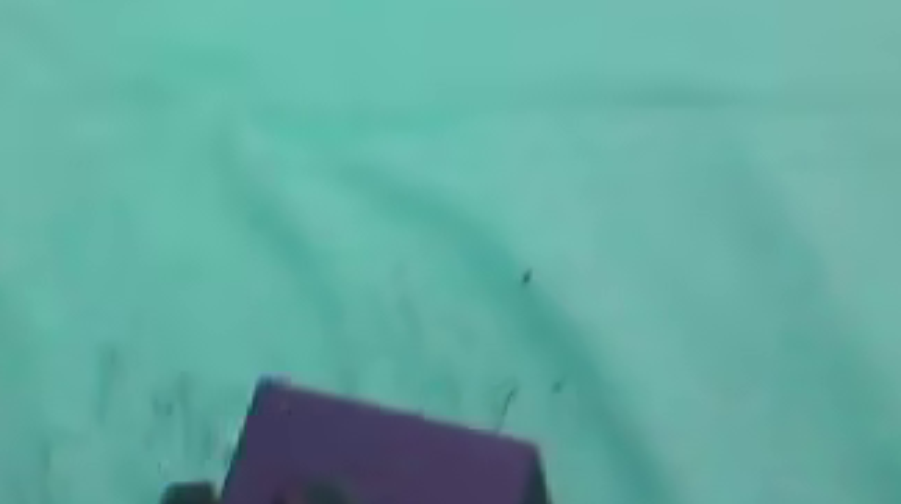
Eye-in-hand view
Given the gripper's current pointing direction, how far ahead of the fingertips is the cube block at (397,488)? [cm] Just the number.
10.2

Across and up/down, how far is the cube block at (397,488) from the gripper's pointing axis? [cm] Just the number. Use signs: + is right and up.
[3.0, -7.9]

